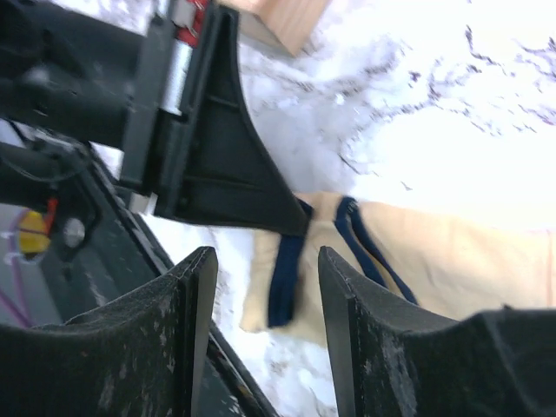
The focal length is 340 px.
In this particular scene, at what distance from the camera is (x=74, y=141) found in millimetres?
380

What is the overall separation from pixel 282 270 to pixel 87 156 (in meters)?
0.28

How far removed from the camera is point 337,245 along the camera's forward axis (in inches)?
7.69

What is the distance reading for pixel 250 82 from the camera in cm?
26.2

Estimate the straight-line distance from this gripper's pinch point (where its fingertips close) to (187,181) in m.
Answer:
0.06

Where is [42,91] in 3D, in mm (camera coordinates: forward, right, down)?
(139, -99, -49)

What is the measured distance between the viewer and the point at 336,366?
0.321ft

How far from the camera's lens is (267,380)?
0.22 m

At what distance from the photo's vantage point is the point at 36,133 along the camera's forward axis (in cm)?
40.7

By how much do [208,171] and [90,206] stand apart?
23.0cm

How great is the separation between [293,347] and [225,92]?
0.15m

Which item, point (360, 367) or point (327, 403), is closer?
point (360, 367)

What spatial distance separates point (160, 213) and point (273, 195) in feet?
0.20

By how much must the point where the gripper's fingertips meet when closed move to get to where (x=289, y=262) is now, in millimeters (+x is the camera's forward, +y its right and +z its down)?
(57, 11, 12)

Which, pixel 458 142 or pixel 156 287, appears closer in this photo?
pixel 156 287

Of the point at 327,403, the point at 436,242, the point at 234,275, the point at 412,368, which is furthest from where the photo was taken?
the point at 234,275

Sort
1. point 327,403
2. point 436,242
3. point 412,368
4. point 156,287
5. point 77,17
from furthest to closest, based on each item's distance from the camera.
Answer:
point 327,403
point 436,242
point 77,17
point 156,287
point 412,368

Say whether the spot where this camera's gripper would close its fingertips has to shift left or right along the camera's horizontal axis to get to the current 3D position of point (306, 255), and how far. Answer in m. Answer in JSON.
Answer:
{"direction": "right", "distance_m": 0.021}

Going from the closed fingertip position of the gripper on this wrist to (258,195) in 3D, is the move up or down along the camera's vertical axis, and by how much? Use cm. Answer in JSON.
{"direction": "up", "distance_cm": 2.8}

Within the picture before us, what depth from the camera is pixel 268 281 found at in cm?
21.5

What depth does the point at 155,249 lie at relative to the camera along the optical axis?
0.966 ft

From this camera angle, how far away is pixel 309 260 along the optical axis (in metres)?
0.21

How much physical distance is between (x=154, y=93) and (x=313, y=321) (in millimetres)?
150

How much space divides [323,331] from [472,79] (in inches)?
6.44

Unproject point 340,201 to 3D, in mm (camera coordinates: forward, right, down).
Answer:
(202, 36, -5)

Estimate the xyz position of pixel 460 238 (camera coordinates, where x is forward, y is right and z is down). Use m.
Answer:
(0.173, 0.092, 0.014)

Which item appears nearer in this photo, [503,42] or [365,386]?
[365,386]
